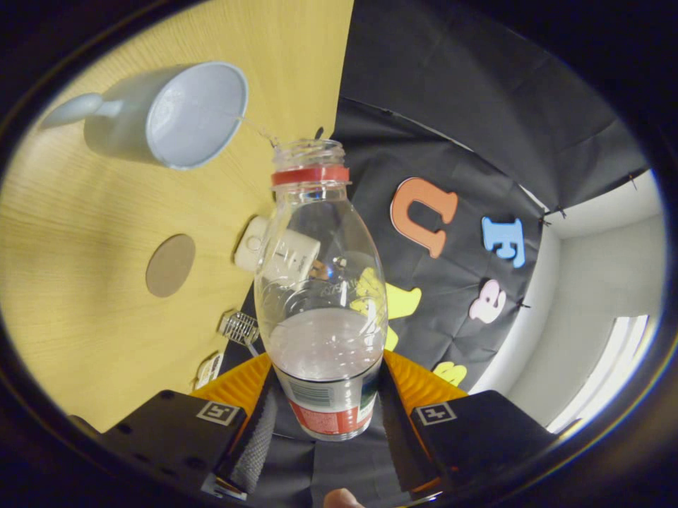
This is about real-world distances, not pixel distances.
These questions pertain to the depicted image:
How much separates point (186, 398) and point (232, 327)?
22.48 inches

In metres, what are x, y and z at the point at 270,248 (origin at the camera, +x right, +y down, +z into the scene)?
(-0.027, -0.003, 0.089)

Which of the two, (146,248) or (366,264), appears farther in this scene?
(146,248)

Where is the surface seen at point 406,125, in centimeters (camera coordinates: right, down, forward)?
(32.0, -68.8, 89.3)

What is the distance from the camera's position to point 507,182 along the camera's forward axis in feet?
3.229

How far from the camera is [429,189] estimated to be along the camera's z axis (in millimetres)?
935

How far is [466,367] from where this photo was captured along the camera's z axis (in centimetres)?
102.0

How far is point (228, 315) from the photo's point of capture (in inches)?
22.38

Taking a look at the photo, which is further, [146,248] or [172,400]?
[146,248]

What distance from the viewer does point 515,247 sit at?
1.068 metres

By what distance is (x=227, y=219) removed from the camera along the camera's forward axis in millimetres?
398

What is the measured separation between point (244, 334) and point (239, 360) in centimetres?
33.3

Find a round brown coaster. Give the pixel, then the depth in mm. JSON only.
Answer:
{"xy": [170, 265], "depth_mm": 277}

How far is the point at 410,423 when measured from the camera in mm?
59

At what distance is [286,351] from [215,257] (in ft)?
1.330

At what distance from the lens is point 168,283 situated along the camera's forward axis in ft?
0.935

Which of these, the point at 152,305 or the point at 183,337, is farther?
the point at 183,337

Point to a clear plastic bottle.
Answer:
[320,281]

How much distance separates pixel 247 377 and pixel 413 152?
3.528 feet
